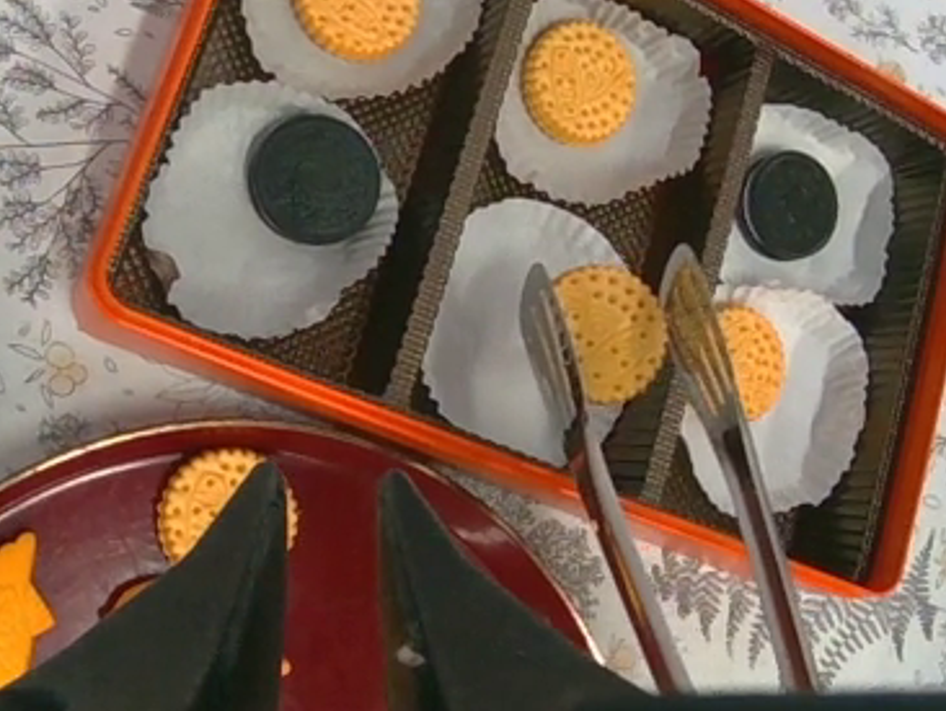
To keep a napkin apart from the black cookie at (311, 159), which side of the photo, right or left, should it be placed on?

Right.

Which side of the orange box at (913, 319) do I nudge, right or left, so it ends up closer to the middle of the image?

Right.

